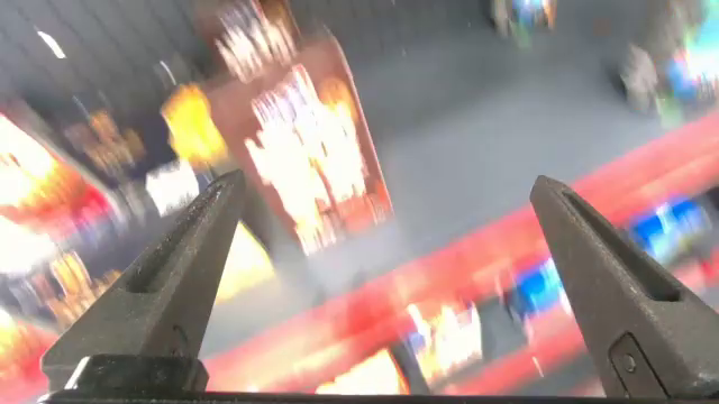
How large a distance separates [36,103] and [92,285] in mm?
234

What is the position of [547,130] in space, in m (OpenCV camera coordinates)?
(0.169, -0.068, 0.329)

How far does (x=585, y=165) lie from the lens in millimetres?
297

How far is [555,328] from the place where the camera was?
61.4 centimetres

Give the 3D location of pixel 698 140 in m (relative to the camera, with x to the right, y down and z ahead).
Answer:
(0.272, -0.053, 0.294)

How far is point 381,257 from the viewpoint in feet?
0.946

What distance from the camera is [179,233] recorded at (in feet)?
0.292

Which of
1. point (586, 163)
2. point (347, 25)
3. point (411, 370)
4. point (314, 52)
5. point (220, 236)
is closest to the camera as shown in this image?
point (220, 236)

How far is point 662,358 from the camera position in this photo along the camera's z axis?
0.218 ft

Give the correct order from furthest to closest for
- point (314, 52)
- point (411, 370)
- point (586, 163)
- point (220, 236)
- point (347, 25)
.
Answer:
point (411, 370) → point (347, 25) → point (586, 163) → point (314, 52) → point (220, 236)

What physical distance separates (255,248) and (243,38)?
8.10 inches

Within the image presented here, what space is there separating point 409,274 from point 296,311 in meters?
0.091

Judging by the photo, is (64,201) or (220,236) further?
(64,201)

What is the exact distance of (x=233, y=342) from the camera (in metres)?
0.277

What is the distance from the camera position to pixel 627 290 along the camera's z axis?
7.6cm

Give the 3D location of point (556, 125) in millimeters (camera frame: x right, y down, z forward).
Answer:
(178, -74, 331)

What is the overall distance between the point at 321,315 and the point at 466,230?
13.0 centimetres

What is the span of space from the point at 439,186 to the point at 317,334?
15.9cm

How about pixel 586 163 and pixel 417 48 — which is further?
pixel 417 48

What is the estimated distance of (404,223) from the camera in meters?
0.303

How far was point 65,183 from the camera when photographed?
37.9 centimetres

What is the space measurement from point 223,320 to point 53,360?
0.246 m

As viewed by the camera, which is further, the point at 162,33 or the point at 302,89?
the point at 162,33
